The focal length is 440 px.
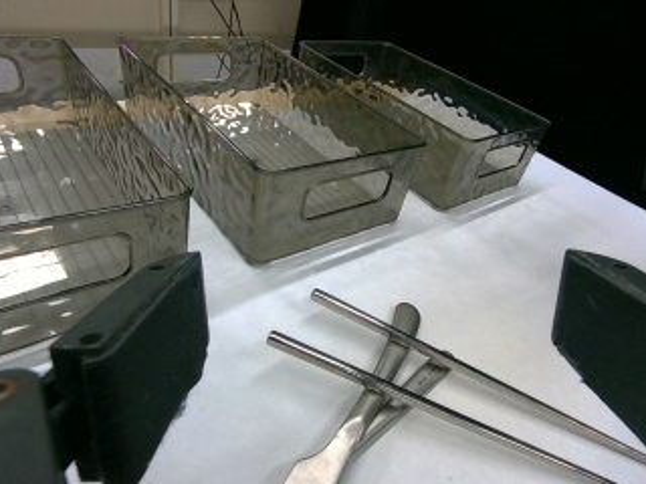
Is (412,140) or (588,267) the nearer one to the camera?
(588,267)

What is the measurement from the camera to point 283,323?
275 millimetres

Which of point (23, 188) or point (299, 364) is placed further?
point (23, 188)

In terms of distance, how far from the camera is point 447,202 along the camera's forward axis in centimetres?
41.0

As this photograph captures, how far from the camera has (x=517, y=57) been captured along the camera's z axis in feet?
2.530

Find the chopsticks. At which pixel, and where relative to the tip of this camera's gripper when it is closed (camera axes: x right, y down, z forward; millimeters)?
[455, 418], offset (56, 88, 120)

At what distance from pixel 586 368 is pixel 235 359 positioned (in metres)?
0.195

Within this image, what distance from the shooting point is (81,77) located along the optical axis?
351mm

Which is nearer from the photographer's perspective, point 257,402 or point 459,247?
point 257,402

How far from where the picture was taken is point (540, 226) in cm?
43.1

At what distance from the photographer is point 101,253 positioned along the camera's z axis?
29.2cm

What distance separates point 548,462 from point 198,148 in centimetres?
29.8

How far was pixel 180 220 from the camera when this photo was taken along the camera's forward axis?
0.239 metres

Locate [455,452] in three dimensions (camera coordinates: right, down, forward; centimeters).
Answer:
(7.0, 11.1, 22.6)

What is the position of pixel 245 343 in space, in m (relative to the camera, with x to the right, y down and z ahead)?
(-0.045, 0.059, 0.257)

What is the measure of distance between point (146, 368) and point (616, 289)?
81 millimetres

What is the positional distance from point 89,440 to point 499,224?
1.363ft

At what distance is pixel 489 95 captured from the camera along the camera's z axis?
1.635 feet
